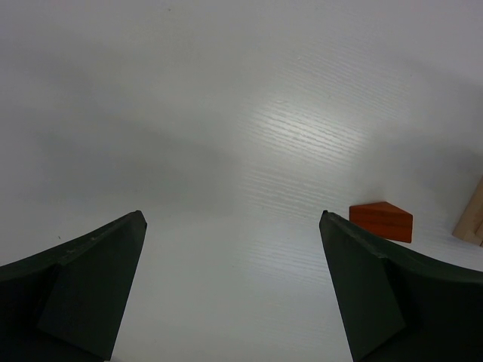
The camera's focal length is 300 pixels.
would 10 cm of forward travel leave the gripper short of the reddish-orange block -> No.
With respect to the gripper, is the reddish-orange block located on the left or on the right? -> right
